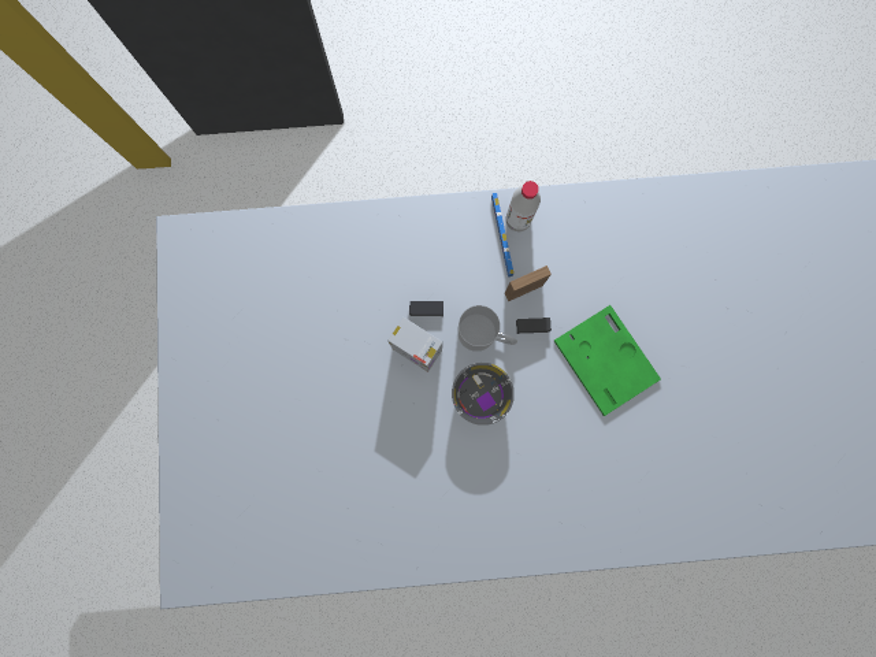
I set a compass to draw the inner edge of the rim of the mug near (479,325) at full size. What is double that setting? approx. 76 mm
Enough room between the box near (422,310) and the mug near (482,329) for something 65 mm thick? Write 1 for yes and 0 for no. 0
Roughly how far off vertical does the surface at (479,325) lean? approx. 89°
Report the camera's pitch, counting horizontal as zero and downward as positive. approx. 81°
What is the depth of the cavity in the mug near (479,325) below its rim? approx. 77 mm
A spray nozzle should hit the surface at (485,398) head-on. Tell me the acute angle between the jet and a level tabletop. approx. 90°
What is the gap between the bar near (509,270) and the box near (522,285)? approx. 25 mm
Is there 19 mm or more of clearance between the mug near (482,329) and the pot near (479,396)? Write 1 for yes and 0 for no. 1
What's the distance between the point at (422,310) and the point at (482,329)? approx. 127 mm
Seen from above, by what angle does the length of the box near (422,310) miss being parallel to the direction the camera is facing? approx. 90°
